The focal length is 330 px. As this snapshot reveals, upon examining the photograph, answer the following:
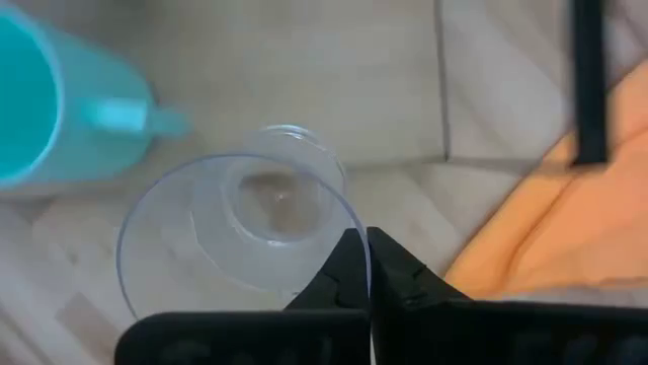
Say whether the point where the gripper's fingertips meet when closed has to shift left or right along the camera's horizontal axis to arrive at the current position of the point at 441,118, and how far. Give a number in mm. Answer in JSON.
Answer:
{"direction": "right", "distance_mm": 70}

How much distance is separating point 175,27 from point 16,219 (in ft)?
0.790

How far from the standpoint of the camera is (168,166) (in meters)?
0.243

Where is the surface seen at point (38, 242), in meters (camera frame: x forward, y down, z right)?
(0.302, 0.054, -0.266)

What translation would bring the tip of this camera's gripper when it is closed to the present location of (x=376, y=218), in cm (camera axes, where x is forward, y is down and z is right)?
(16.9, 1.0, 3.2)

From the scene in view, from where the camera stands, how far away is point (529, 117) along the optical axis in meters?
0.263

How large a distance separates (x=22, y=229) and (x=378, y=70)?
0.348 metres

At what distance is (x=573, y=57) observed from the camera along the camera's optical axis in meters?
0.090

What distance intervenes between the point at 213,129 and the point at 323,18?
110mm

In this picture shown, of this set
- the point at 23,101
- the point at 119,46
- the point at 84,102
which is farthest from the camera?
the point at 119,46

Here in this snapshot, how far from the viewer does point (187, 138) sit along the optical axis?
0.240m

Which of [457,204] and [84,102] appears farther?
[457,204]

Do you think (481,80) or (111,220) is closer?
(481,80)

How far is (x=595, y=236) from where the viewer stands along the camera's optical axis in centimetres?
25.7

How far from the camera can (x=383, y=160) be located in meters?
0.232

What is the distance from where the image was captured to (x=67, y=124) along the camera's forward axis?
0.151 m

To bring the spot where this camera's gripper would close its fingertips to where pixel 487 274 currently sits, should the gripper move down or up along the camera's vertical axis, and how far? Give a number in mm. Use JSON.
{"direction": "down", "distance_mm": 54}

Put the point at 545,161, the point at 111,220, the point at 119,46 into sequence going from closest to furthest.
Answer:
1. the point at 119,46
2. the point at 545,161
3. the point at 111,220

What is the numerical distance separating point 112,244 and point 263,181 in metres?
0.202

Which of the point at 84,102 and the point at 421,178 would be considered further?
the point at 421,178

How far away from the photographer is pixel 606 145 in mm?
91

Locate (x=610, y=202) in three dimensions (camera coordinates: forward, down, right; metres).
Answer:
(0.254, 0.014, 0.223)

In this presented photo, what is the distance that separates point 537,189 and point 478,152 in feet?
0.177

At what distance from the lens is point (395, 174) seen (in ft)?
0.897

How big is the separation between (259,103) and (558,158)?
0.236 metres

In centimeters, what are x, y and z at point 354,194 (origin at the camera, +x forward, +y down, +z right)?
(27.7, 0.8, 2.5)

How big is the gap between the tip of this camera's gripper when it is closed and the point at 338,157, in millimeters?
129
